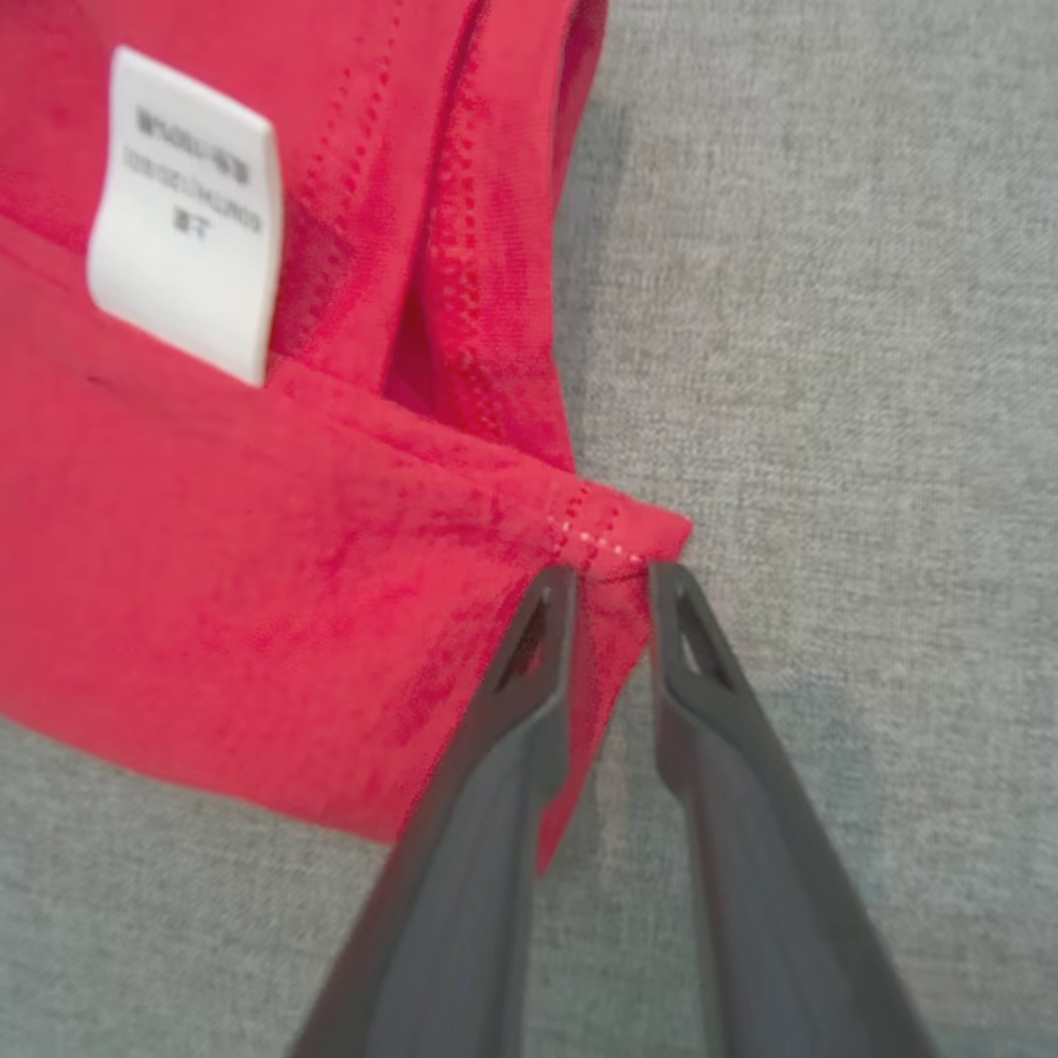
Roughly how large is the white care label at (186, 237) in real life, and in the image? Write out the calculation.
Physical size ≈ 3.2 cm
Endpoints: (172, 344), (206, 86)
Size in the image = √((206 − 172)² + (344 − 86)²) = 260 px
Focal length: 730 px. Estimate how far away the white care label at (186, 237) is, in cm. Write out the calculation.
Distance = focal length × physical size / size in the image = 730 × 3.2 / 260 = 9.0 cm
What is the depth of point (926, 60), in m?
0.120
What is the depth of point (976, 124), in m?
0.117
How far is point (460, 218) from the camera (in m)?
0.090
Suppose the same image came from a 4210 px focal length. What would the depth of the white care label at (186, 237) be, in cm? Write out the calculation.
Distance = focal length × physical size / size in the image = 4210 × 3.2 / 260 = 51.8 cm
